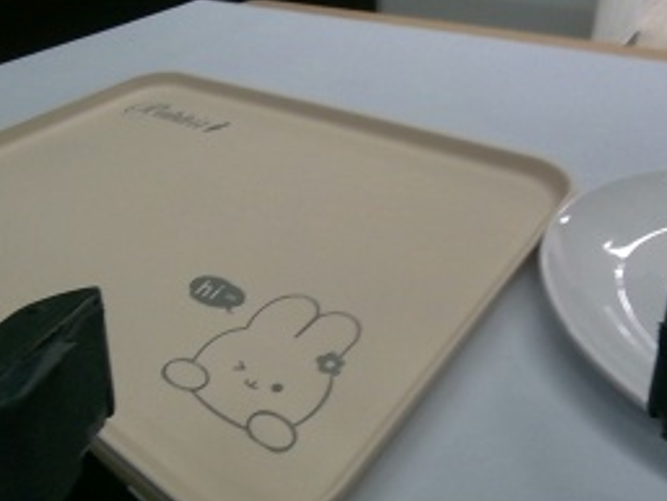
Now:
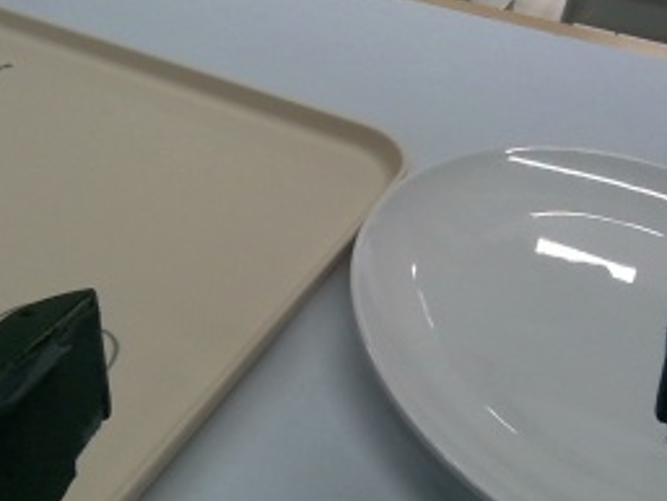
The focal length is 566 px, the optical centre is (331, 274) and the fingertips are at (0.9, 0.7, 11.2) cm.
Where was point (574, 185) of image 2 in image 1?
out of view
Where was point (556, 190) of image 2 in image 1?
out of view
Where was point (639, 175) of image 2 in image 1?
out of view
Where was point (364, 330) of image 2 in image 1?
[559, 310]
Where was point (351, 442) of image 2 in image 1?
[556, 398]
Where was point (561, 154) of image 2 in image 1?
out of view
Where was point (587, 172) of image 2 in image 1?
out of view
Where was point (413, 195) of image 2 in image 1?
[586, 211]
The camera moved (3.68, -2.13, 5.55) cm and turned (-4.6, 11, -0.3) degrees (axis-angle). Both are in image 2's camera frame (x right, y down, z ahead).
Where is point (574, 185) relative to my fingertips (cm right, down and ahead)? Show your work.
In image 1: out of view, so can't triangulate
Depth ≈ 26.6 cm
Right of the camera = (x - centre x) · depth / focal length = (574 - 331) · 26.6 / 566 = 11.4 cm
Down from the camera = (y - centre y) · depth / focal length = (185 - 274) · 26.6 / 566 = -4.2 cm
Offset = (right, down, depth) - fingertips = (11.4, -4.2, 26.6) - (0.9, 0.7, 11.2) = (10.5, -4.9, 15.4) cm
Between the fingers? no
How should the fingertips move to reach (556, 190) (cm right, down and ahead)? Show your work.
In image 1: out of view, so can't triangulate
Depth ≈ 26.4 cm
Right of the camera = (x - centre x) · depth / focal length = (556 - 331) · 26.4 / 566 = 10.5 cm
Down from the camera = (y - centre y) · depth / focal length = (190 - 274) · 26.4 / 566 = -3.9 cm
Offset = (right, down, depth) - fingertips = (10.5, -3.9, 26.4) - (0.9, 0.7, 11.2) = (9.6, -4.6, 15.2) cm
Between the fingers? no
